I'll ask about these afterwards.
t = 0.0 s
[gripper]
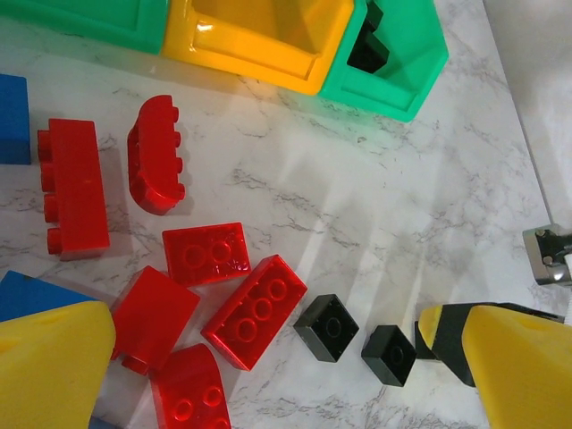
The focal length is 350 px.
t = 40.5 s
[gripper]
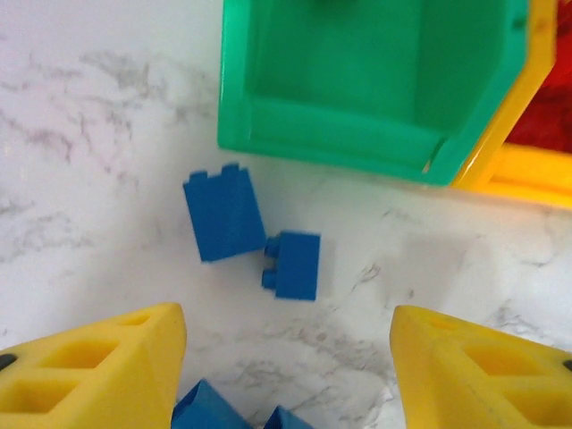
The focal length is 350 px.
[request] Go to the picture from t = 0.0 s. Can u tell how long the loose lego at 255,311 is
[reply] 2.6 in
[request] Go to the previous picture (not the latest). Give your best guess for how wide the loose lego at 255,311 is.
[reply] 1.4 in
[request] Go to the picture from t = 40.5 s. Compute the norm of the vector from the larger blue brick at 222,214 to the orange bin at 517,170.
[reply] 5.8 in
